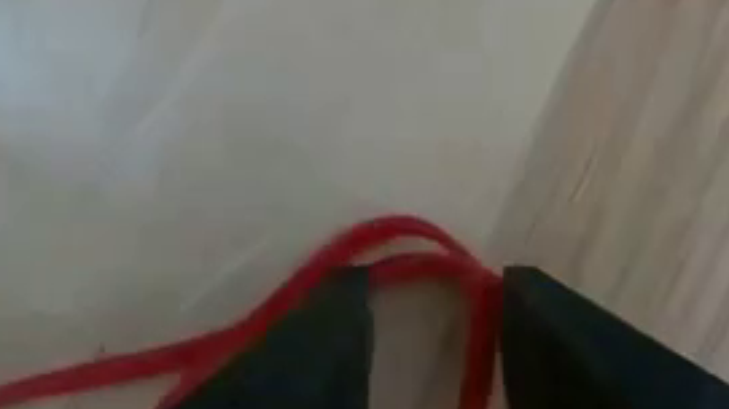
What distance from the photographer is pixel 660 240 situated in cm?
11.6

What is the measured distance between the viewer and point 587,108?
11.5 centimetres

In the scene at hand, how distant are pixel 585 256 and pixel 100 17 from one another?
0.227ft

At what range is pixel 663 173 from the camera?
11.7cm

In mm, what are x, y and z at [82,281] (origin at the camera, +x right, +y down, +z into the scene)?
(-34, 9, 106)

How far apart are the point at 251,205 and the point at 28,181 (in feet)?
0.089

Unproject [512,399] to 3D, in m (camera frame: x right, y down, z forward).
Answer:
(0.016, 0.022, 0.098)

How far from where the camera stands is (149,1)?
0.108 m

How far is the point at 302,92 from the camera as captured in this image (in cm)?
11.0

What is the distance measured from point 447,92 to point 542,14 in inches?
0.66

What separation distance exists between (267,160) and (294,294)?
17 millimetres

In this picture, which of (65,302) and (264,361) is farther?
(65,302)

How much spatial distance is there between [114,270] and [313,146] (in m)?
0.029

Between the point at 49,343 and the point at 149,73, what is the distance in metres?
0.035

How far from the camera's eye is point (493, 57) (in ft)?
0.373

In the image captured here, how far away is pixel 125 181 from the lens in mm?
107

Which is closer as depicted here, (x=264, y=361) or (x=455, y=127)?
(x=264, y=361)

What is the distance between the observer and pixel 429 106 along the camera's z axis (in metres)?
0.112

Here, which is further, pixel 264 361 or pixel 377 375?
pixel 377 375

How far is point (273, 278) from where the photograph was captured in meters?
0.109

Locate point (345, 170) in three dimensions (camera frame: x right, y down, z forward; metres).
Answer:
(-0.002, -0.004, 0.111)
